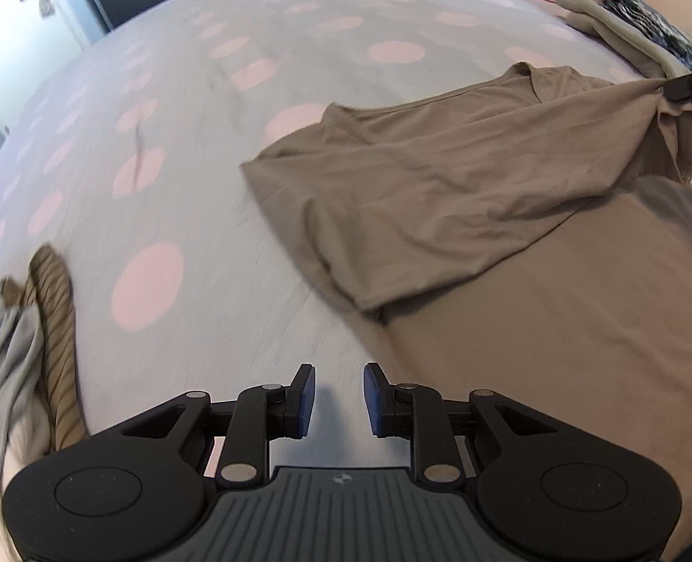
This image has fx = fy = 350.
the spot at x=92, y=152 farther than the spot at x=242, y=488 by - 31 centimeters
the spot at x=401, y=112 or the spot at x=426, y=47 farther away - The spot at x=426, y=47
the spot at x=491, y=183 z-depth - 24 centimeters
